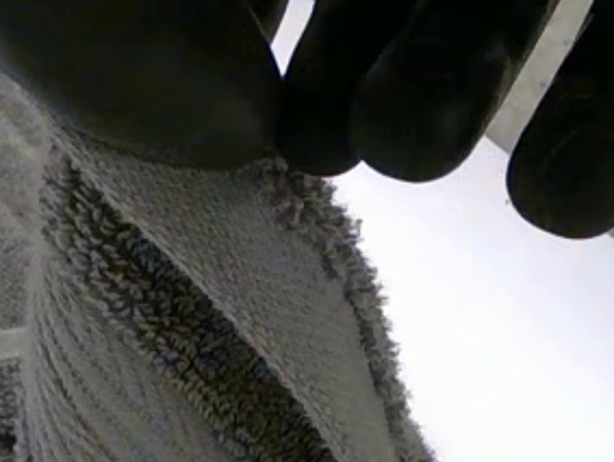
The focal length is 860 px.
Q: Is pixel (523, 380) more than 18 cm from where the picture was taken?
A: yes
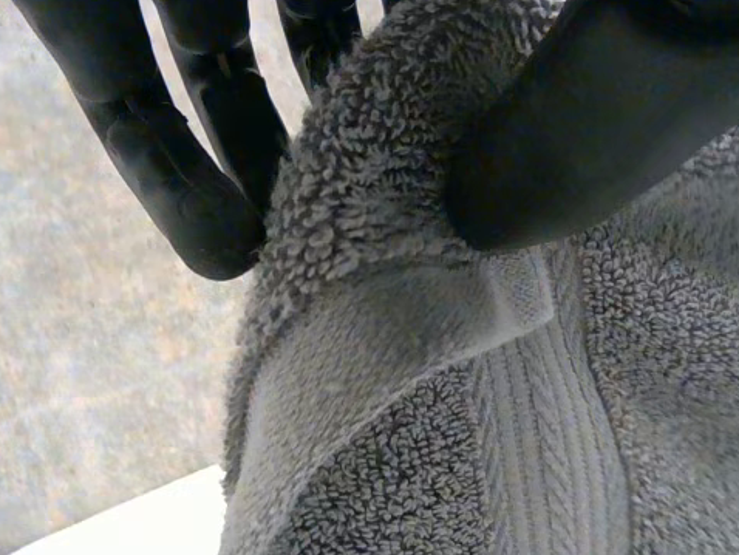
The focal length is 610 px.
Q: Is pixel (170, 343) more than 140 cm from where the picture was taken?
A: no
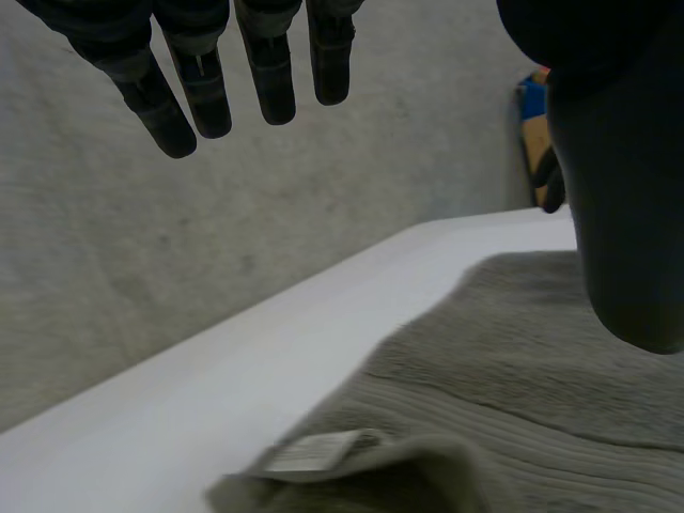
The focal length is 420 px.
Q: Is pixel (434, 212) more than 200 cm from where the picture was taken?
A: no
